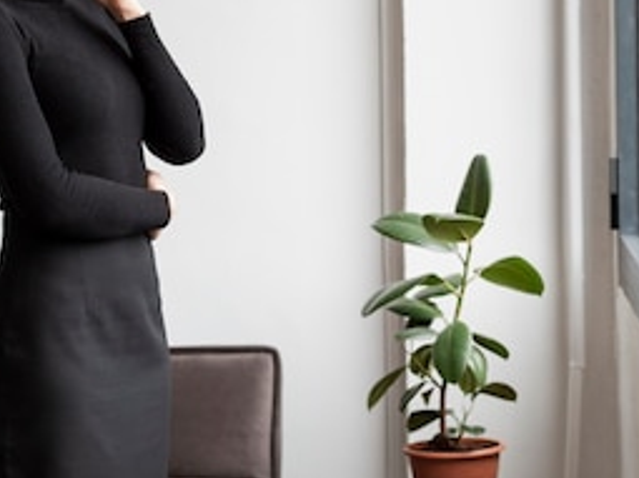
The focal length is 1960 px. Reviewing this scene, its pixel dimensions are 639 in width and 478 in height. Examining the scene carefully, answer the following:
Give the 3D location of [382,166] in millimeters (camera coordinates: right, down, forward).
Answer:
(136, -158, 4273)

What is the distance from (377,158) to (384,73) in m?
0.19

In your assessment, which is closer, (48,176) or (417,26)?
(48,176)

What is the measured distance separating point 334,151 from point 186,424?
30.1 inches

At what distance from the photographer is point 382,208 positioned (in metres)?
4.28

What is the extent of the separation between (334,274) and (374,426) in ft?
1.14

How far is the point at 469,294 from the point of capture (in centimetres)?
409

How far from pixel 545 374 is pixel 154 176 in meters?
1.39

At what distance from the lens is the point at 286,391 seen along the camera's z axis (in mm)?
4333

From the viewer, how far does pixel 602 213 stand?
3.99 meters

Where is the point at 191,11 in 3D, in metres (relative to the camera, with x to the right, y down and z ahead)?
(-0.28, -0.50, 4.31)

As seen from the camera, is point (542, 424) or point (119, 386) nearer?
point (119, 386)

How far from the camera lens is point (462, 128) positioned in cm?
409

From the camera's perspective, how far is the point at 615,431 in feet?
13.2

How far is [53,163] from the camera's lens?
2.70m

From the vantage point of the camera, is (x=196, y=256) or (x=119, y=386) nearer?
(x=119, y=386)

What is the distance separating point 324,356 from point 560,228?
2.01 ft

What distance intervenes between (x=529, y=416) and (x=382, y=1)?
953 millimetres

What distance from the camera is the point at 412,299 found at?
3778mm

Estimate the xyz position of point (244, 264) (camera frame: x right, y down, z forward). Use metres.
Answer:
(-0.16, 0.05, 4.32)

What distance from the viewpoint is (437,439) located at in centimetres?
364
